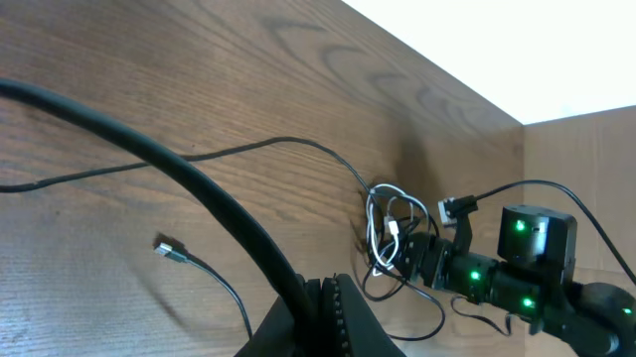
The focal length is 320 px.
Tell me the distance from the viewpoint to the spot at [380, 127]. Roughly 550 mm
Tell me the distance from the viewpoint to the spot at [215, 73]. Roughly 369 mm
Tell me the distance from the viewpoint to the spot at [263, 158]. Roughly 403 mm
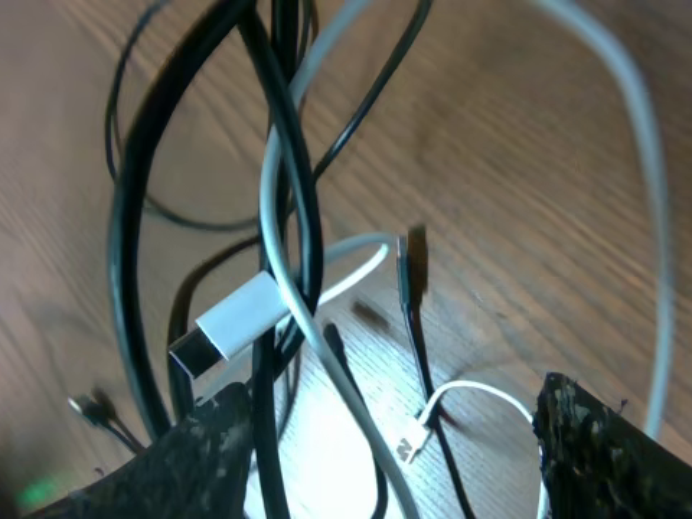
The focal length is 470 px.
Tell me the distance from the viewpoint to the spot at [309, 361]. Roughly 311 mm
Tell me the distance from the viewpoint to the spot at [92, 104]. Roughly 401 mm
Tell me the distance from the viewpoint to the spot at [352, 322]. Roughly 299 mm
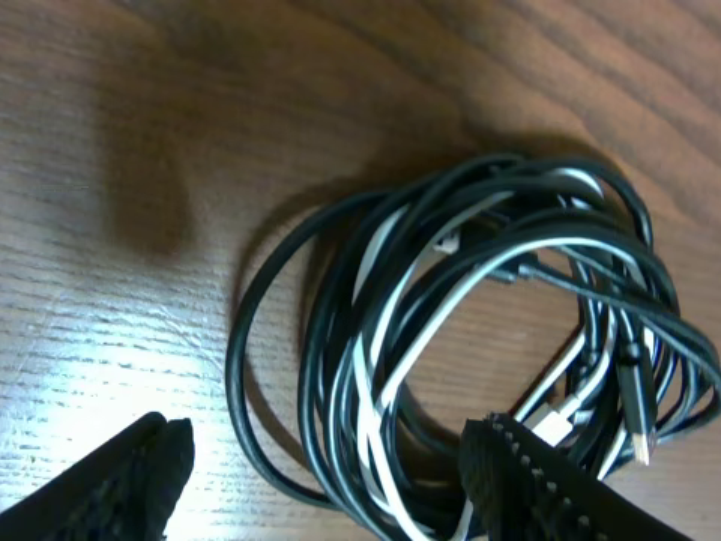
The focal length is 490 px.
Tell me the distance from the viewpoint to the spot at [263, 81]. Roughly 118 mm
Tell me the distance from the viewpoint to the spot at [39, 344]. Roughly 116 mm
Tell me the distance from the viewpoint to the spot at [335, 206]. Roughly 130 mm
